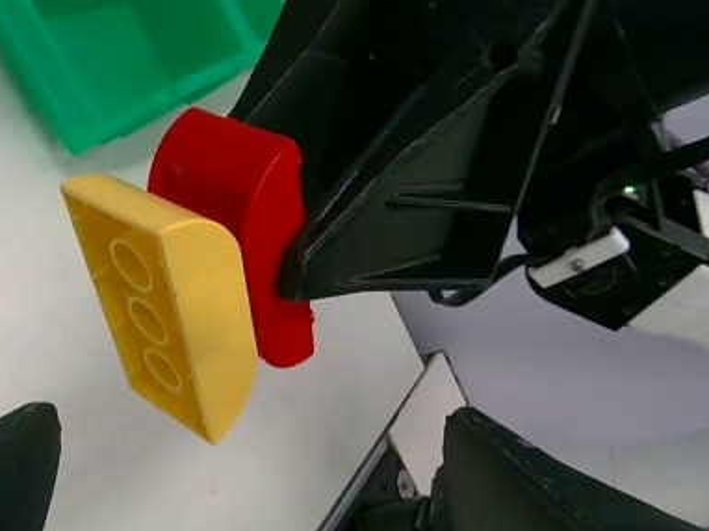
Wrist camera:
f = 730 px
(1) If this image loads line by line from the bottom up, which of the yellow lego at (156, 305) or the red lego at (236, 220) appears on screen first?
Solution: the yellow lego
(2) If the centre marker had to be moved to sit on the red lego at (236, 220), should the marker go left or right?
Solution: left
